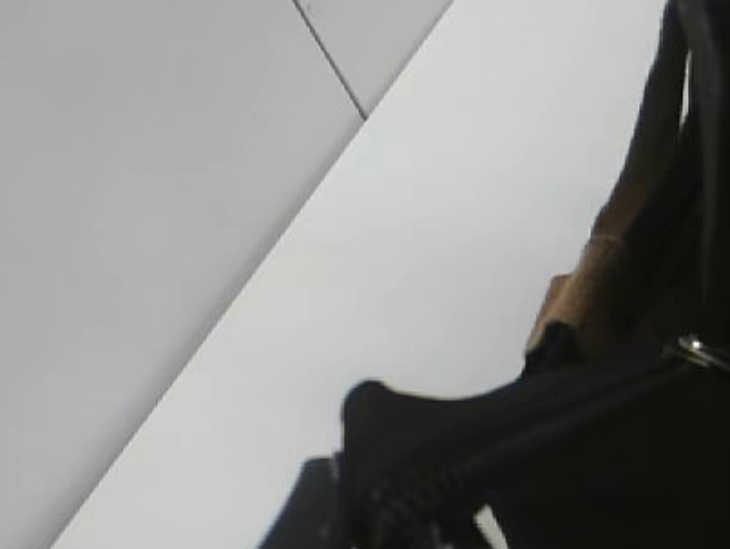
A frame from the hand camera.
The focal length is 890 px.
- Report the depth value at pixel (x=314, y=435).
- 18.3 inches
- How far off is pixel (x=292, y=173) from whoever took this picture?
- 22.6 inches
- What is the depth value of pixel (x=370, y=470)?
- 4.2 inches
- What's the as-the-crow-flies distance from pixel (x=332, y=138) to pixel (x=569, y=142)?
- 6.4 inches
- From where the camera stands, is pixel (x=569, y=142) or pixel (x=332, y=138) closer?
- pixel (x=569, y=142)
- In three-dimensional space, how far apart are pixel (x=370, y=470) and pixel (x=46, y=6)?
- 15.1 inches
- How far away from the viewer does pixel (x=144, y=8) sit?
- 18.3 inches
